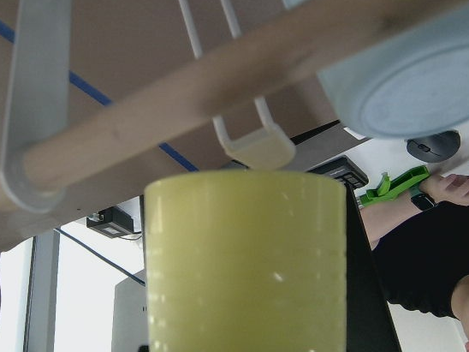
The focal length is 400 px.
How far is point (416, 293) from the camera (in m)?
1.061
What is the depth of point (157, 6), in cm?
27.0
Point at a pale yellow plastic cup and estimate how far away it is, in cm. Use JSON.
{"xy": [246, 245], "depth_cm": 8.8}
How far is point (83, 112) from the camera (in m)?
0.357
